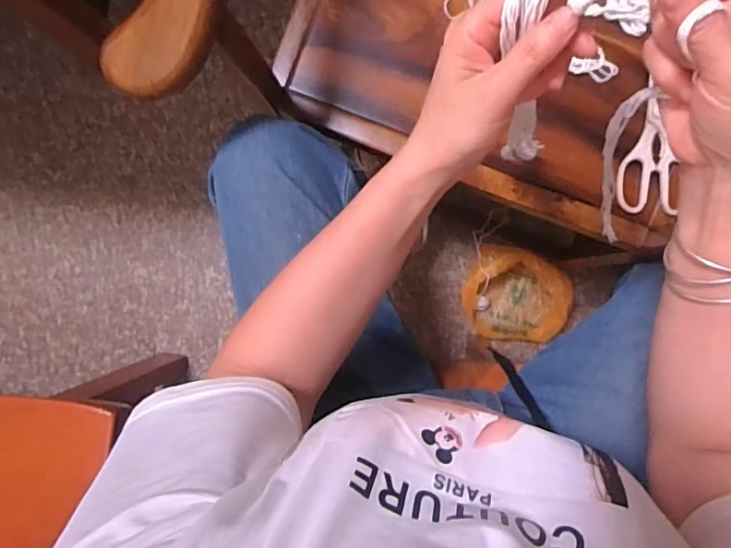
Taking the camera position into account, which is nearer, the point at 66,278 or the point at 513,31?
the point at 513,31

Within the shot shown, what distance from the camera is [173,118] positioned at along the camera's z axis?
117.4cm

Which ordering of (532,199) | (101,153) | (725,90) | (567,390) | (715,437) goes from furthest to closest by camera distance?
1. (101,153)
2. (532,199)
3. (567,390)
4. (715,437)
5. (725,90)

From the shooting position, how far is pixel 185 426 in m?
0.328

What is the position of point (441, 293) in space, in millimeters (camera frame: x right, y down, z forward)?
(157, 40, 1091)

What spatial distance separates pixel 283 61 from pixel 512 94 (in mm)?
464

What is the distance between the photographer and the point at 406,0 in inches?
25.77

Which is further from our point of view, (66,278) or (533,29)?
(66,278)

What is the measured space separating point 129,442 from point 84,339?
39.08 inches

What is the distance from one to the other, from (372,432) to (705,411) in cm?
21.9

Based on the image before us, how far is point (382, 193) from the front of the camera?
1.120 ft

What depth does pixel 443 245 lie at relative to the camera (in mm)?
1093

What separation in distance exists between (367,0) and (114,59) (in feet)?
1.109

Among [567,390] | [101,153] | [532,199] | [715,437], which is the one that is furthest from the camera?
[101,153]

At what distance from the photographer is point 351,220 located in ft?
1.156

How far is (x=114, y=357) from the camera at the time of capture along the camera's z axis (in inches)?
47.05

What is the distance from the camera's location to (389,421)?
0.306m

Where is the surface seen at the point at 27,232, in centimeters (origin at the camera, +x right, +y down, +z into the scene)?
(-75.3, -9.4, 125.2)

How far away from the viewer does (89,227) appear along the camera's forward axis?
1213mm

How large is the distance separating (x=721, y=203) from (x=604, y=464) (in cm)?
16.1

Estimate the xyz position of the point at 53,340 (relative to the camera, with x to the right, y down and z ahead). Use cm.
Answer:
(-68.0, 14.6, 122.5)

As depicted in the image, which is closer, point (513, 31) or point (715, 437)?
point (513, 31)

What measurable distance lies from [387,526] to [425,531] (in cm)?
1.9
